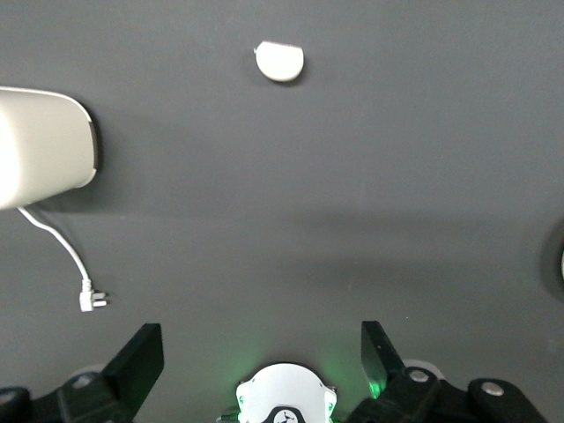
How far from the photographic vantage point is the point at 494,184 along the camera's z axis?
50.9 cm

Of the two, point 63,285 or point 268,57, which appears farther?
point 63,285

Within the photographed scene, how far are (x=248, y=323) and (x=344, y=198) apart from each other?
0.922 feet

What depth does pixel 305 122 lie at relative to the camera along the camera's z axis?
0.49 meters

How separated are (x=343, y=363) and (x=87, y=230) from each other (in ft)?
1.66

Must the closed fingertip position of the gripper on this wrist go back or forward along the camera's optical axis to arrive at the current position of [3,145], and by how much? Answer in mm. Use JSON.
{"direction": "forward", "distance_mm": 196}

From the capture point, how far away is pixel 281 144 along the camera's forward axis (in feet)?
1.66

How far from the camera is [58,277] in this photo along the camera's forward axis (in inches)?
23.48

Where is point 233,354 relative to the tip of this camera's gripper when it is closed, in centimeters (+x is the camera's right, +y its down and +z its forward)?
(-8.6, 19.7, 46.8)

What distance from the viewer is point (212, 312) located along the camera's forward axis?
23.83 inches

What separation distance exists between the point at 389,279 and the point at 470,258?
131mm

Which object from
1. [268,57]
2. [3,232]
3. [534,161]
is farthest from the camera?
[3,232]

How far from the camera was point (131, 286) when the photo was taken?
59.6 cm

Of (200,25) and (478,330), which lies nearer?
(200,25)

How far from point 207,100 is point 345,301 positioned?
0.39 m

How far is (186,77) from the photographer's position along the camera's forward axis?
1.580 ft

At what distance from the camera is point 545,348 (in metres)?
0.60

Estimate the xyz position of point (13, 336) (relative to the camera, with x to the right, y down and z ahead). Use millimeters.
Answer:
(-514, 230, 643)

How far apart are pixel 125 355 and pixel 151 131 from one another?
44.7 centimetres

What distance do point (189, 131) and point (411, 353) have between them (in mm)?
537

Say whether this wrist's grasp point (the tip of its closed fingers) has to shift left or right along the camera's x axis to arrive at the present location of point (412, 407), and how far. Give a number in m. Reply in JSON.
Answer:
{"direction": "right", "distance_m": 0.044}

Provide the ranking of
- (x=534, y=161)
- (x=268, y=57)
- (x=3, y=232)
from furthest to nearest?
(x=3, y=232)
(x=534, y=161)
(x=268, y=57)

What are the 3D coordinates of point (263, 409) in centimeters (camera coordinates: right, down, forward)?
(-3.5, 31.6, 55.2)

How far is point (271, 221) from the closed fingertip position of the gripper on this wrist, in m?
0.38

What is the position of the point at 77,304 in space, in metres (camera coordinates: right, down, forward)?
(-0.375, 0.162, 0.613)

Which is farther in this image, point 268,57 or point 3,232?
point 3,232

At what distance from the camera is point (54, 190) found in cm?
44.0
